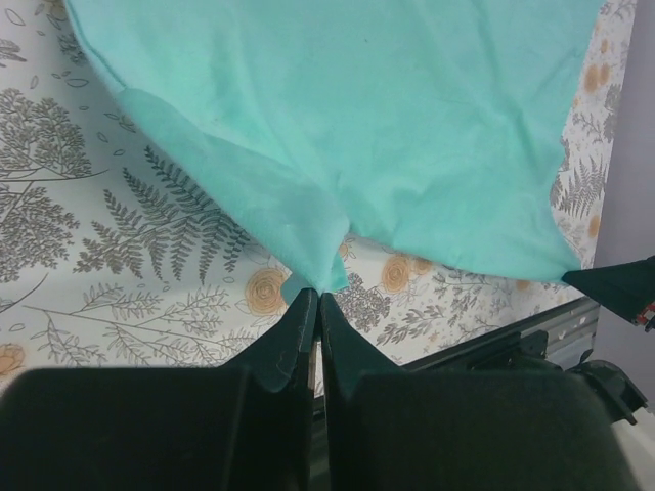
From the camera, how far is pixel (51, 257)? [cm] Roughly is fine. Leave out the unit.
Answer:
24
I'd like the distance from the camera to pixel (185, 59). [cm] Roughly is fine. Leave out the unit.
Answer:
25
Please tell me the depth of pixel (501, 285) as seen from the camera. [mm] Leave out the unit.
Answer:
533
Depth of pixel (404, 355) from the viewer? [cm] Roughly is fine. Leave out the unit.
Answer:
44
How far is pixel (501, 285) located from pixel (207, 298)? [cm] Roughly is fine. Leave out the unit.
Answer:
40
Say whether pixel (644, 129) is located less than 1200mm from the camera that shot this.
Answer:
yes
